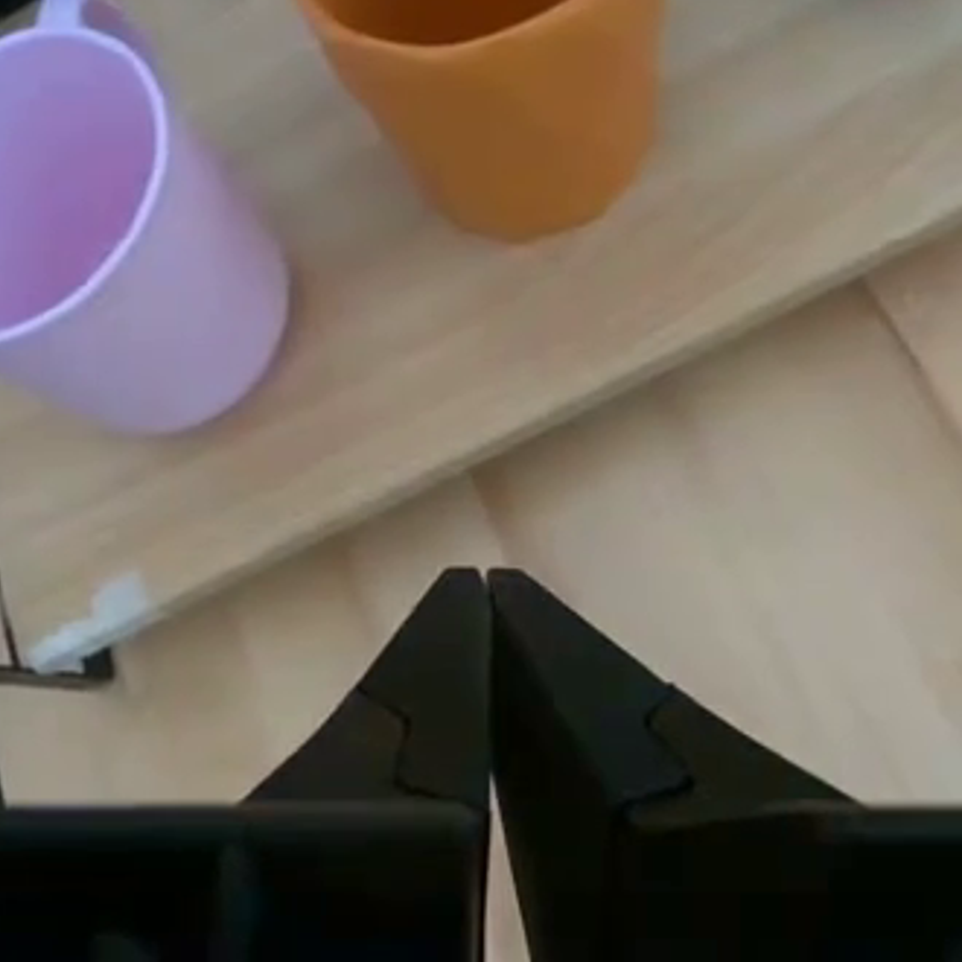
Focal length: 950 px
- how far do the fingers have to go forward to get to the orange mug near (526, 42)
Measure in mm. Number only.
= 109
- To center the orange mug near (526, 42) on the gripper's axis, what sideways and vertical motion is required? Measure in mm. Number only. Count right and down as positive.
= [13, -65]
